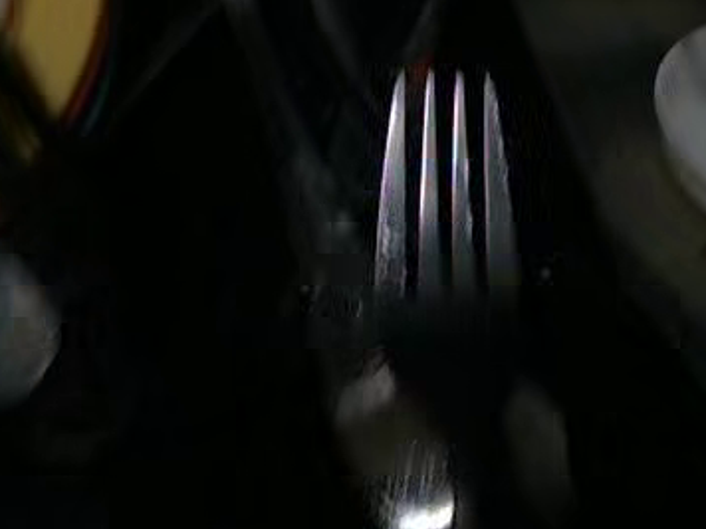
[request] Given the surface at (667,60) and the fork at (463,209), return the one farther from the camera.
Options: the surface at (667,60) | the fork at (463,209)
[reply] the surface at (667,60)
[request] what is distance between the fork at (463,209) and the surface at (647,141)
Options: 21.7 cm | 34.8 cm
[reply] 34.8 cm
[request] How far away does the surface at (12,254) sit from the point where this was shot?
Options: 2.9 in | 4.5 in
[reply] 4.5 in
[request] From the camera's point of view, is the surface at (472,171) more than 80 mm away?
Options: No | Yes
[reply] Yes
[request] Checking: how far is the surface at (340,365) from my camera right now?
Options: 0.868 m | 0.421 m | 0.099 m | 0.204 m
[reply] 0.099 m
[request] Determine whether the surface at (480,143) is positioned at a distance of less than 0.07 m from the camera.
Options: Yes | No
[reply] No
